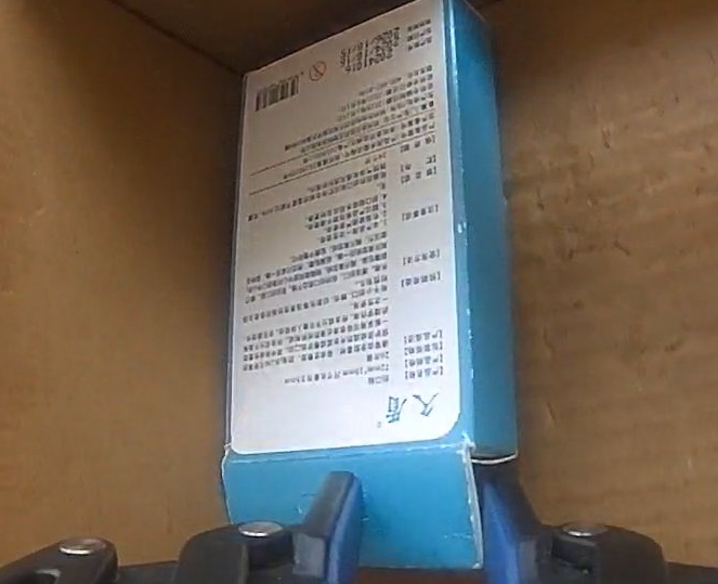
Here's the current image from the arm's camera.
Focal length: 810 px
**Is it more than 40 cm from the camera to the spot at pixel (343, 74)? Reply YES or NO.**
NO

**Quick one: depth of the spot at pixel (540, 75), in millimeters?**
I'd say 184 mm.

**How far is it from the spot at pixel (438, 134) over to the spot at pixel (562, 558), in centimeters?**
I'd say 8.4 cm.

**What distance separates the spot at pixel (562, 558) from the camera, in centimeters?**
Roughly 9.8 cm.

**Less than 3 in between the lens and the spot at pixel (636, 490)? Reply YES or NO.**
NO

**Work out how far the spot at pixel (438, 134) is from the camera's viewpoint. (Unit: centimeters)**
It's 15.1 cm away.

